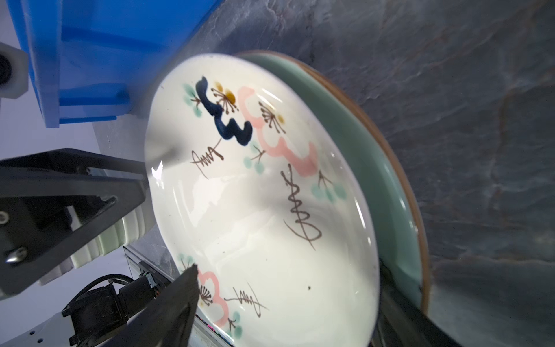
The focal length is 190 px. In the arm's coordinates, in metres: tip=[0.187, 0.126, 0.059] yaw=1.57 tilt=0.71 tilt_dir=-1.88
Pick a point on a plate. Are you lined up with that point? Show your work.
Plate: pixel (259, 203)
Going straight down, the gripper lands at: (306, 250)
Gap right in the image ≈ -0.039 m
Gap up in the image ≈ 0.016 m
Image right, in the arm's axes = (cos(yaw), sin(yaw)) = (cos(1.57), sin(1.57)) = (0.001, 1.000)
Image up, in the arm's axes = (-sin(yaw), cos(yaw)) = (-1.000, 0.001)
Move = gap right × image right + gap up × image up = -0.039 × (0.001, 1.000) + 0.016 × (-1.000, 0.001) = (-0.016, -0.039) m
New position = tip + move = (0.187, 0.126) + (-0.016, -0.039) = (0.171, 0.087) m
Length of the move = √((-0.016)² + (-0.039)²) = 0.042 m
Lined up (within 0.02 m)? 0.042 ≥ 0.02, so no
